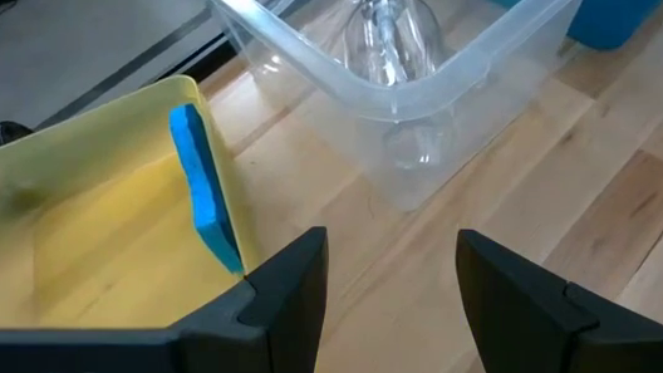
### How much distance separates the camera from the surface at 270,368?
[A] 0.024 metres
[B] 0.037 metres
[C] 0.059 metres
[C] 0.059 metres

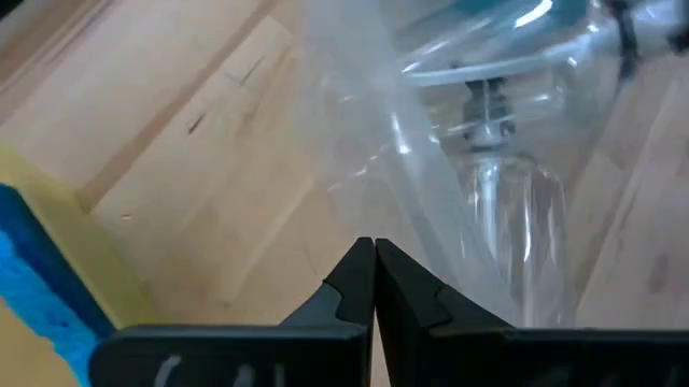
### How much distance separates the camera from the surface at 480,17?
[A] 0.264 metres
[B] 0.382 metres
[A] 0.264 metres

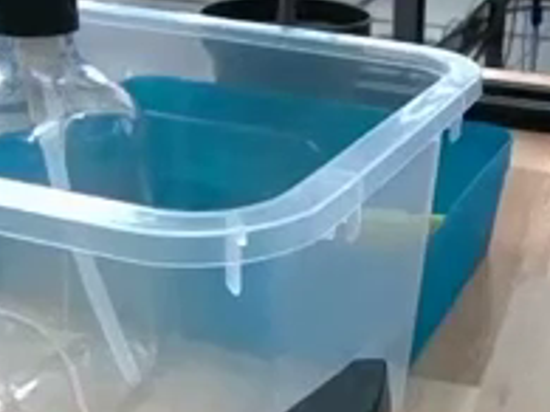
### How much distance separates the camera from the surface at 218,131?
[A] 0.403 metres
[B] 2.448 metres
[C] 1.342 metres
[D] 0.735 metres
[A] 0.403 metres

